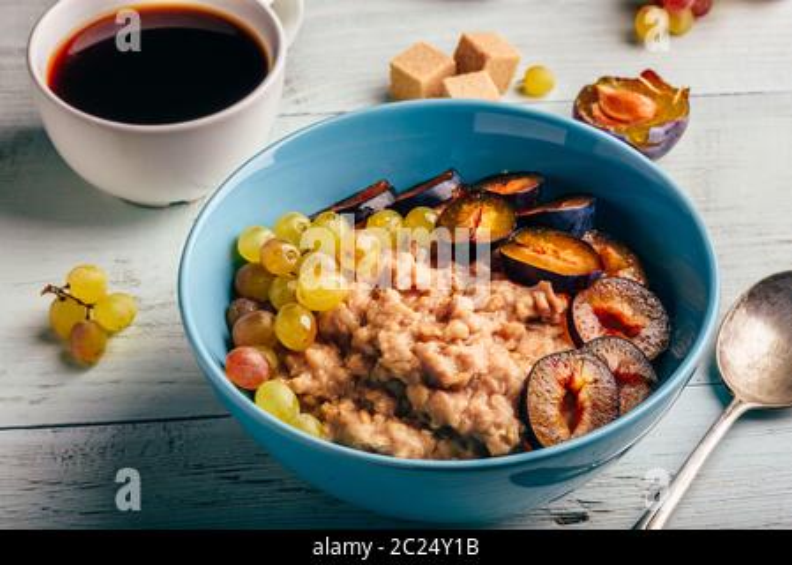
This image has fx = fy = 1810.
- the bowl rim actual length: 15 centimeters.
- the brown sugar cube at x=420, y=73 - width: 2 centimeters.
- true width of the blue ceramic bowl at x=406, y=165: 17 centimeters.
